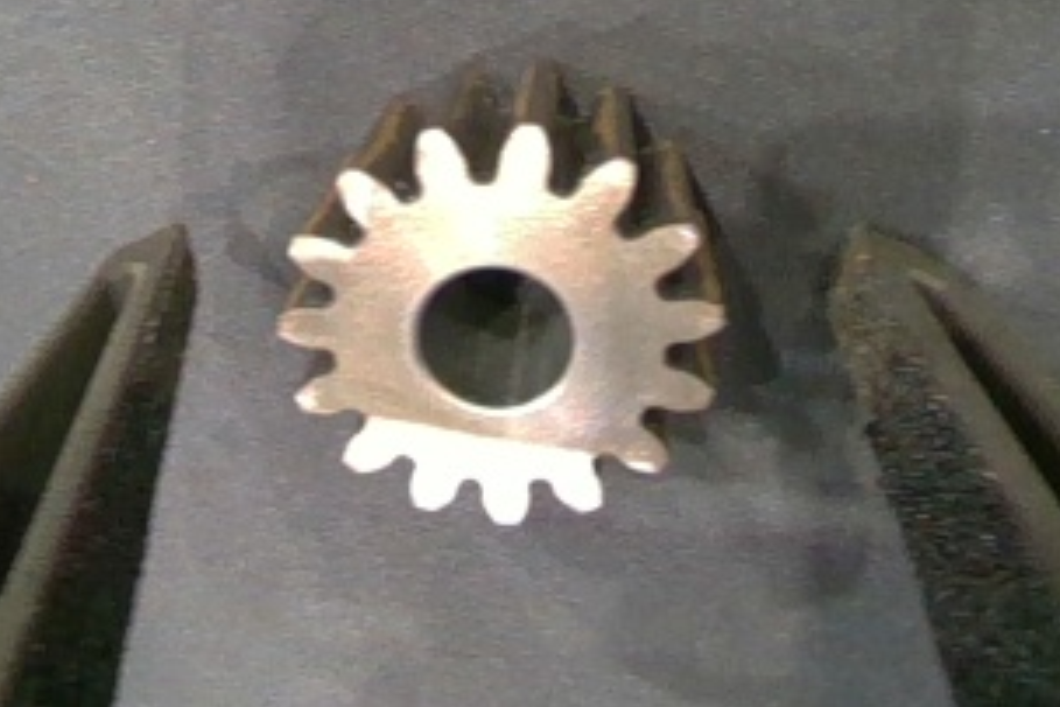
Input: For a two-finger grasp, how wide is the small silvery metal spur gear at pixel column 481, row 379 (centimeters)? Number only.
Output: 3.7
